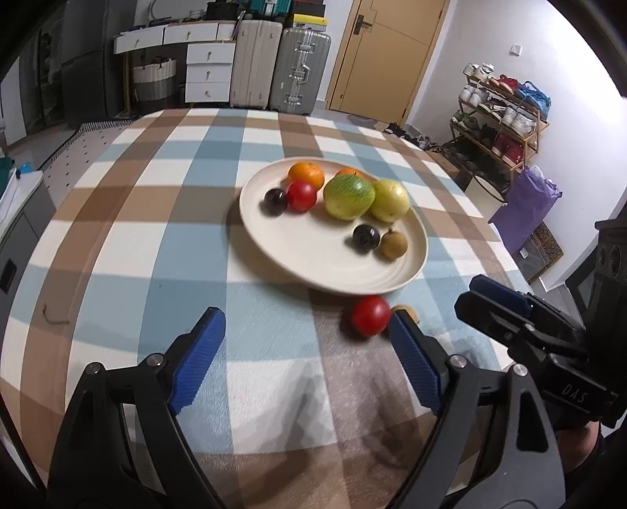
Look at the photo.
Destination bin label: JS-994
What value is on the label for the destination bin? JS-994
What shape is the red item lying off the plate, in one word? Round
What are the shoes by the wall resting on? Many of them are on a tiered rack against the wall.
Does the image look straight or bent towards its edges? It looks bent towards the edges, as with a wide-angle lens, and the corners are dark.
In terms of distance from the camera, does the plate at (x=313, y=266) exceed the surface at (x=362, y=401)? yes
Range to the checked worktop at (x=117, y=243)? Write numbers in words. seventeen centimetres
